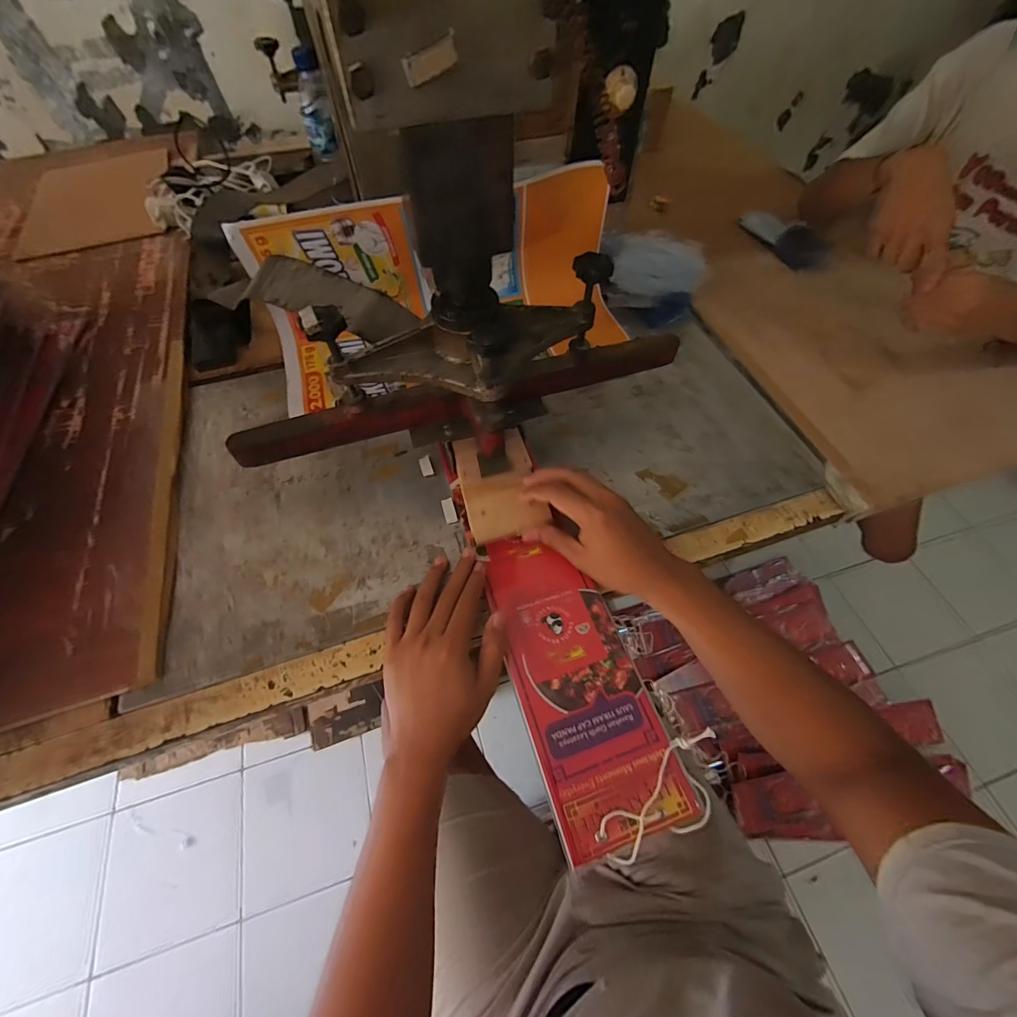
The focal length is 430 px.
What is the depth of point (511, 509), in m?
0.425
